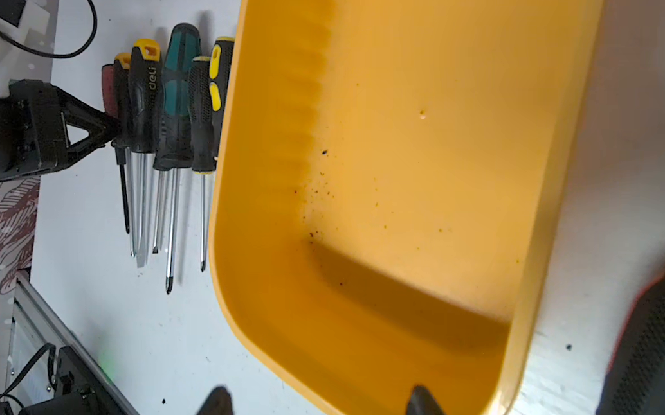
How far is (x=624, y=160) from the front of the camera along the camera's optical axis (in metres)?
0.174

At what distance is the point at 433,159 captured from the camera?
0.719ft

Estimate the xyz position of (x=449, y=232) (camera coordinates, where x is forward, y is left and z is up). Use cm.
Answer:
(21.6, -5.6, -1.0)

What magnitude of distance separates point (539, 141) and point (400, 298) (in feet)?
0.321

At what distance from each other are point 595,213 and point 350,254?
0.395 feet

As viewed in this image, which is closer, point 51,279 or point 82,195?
point 82,195

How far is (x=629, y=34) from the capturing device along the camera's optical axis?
16.9 cm

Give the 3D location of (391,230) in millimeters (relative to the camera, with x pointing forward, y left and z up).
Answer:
(235, -31, -10)

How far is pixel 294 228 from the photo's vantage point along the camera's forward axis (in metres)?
0.254

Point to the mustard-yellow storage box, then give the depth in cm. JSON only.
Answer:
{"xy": [428, 114], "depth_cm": 22.0}

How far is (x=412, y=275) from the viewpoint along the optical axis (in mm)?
229

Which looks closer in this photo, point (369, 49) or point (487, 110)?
point (487, 110)

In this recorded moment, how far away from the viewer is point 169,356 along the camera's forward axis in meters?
0.379

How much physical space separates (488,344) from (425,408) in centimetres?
12.5

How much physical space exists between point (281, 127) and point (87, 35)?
390 mm

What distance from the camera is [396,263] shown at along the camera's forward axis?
0.768 ft

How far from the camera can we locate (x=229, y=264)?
0.223 meters

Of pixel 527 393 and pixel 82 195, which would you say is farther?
pixel 82 195
